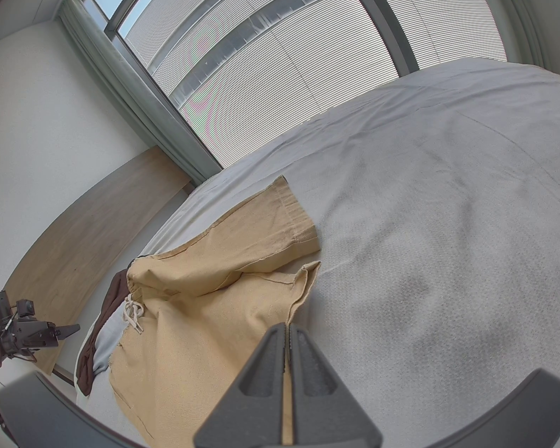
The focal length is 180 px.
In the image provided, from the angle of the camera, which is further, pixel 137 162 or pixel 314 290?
pixel 137 162

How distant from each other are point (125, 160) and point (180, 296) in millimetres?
1359

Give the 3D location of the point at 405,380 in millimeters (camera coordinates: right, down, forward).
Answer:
(63, 79, 62)

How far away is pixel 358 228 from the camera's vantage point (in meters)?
0.159

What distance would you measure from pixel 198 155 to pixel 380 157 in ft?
4.182

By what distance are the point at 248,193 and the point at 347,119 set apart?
1.173ft

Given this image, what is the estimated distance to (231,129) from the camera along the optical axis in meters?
1.151

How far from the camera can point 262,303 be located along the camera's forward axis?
11.6cm

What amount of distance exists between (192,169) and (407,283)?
1.454 meters

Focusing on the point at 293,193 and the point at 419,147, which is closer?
the point at 419,147

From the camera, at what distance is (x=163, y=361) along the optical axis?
0.113 metres

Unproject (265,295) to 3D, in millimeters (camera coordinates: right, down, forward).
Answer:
(-11, 50, 124)

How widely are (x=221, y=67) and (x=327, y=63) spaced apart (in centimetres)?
63.3

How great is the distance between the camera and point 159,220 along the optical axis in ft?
3.457

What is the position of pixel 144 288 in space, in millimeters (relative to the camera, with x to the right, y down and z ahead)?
(-268, 124, 302)

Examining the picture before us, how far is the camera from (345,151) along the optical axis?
0.305 m

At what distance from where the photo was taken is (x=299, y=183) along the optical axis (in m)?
0.313

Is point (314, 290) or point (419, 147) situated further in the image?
point (419, 147)

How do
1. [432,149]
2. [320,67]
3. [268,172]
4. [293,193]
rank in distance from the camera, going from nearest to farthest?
[432,149]
[293,193]
[268,172]
[320,67]

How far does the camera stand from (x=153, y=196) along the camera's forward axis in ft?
3.498

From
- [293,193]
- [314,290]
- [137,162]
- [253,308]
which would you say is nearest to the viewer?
[253,308]

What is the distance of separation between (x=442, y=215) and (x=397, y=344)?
103mm

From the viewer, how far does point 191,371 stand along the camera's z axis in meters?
0.107
